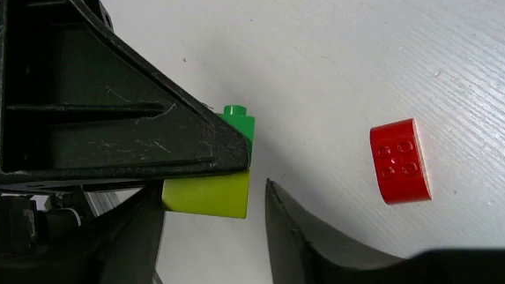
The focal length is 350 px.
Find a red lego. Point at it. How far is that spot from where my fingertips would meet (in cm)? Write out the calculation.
Where the fingertips would meet: pixel (214, 189), depth ~ 14.9 cm
Red lego: pixel (394, 143), depth ~ 25.7 cm
Forward = object depth - fingertip depth = 25.7 - 14.9 = 10.8 cm
Right of the fingertips ~ 13.0 cm
Down from the fingertips ~ -2.2 cm
Straight-line distance = sqrt(forward**2 + right**2 + down**2) = sqrt(10.8**2 + 13.0**2 + (-2.2)**2) = 17.0 cm
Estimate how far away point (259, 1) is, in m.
0.369
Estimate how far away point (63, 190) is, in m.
0.151
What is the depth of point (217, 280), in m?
0.365
